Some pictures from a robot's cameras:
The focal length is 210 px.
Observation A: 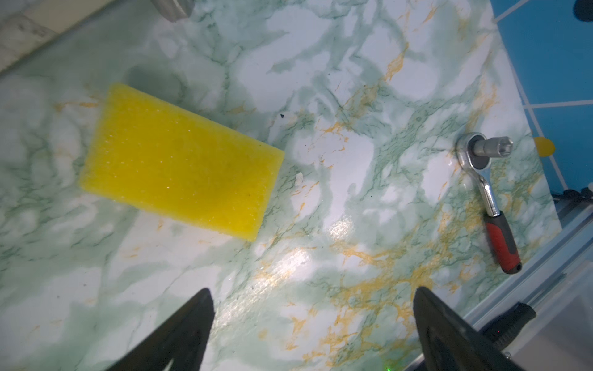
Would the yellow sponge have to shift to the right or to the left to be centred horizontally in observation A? right
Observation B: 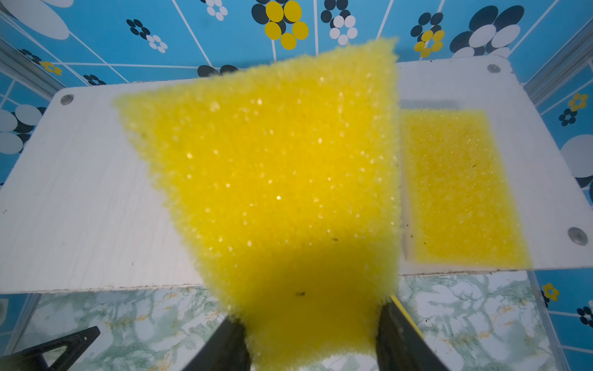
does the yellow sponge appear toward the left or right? right
